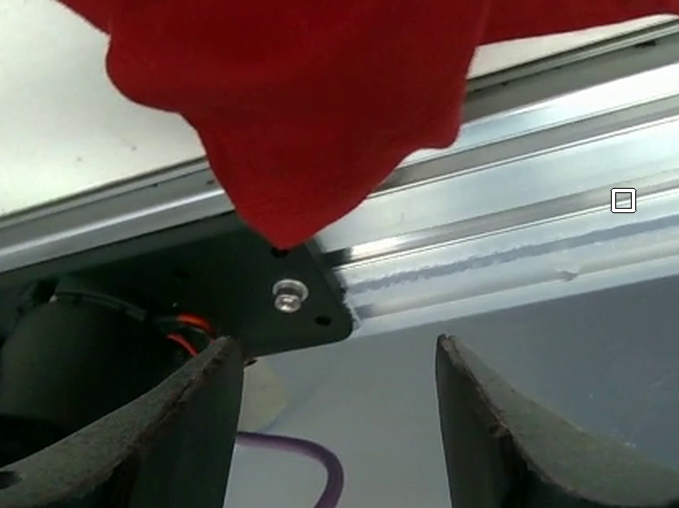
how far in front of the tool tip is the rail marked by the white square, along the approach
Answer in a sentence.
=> The rail marked by the white square is 7.0 cm ahead.
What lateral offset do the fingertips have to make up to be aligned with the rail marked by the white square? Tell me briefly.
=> Around 9.3 cm right.
